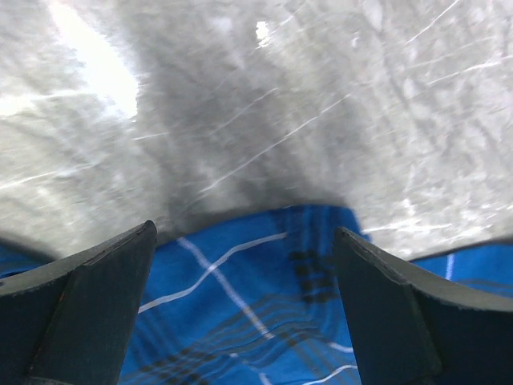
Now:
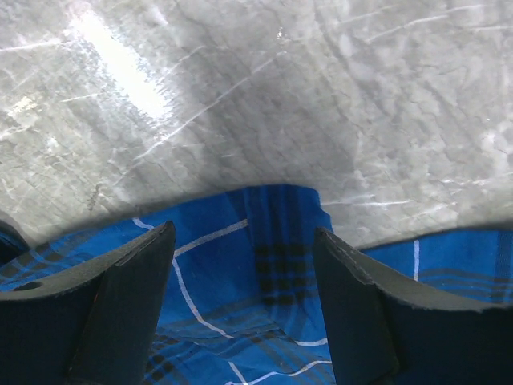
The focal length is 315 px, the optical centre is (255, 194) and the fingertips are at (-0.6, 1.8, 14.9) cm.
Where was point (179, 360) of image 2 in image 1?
[214, 377]
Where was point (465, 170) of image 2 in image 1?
[502, 197]
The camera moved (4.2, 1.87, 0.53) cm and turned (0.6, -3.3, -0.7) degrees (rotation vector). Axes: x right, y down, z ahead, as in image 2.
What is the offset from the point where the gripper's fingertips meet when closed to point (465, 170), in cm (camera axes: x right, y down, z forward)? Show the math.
Same point in image 1: (502, 197)
Lens distortion: small
Corrected for the turn = (502, 197) rotated by (-0.6, 3.3, 0.7) degrees = (533, 204)
Disparity in x = 533 - 465 = 68 px
Pixels from centre = 533 - 255 = 278 px
Depth = (focal length * move right - pixels from centre * move ahead) / disparity = (315 * 4.2 - 278 * 0.53) / 68 = (1323 - 147.34) / 68 = 1175.66 / 68 = 17.3 cm
Right of the camera = (x - centre x) * depth / focal length = (465 - 255) * 17.3 / 315 = 11.5 cm
Down from the camera = (y - centre y) * depth / focal length = (170 - 194) * 17.3 / 315 = -1.3 cm
Offset = (right, down, depth) - fingertips = (11.5, -1.3, 17.3) - (-0.6, 1.8, 14.9) = (12.1, -3.1, 2.4) cm
Would closing now pinch that exact spot? no
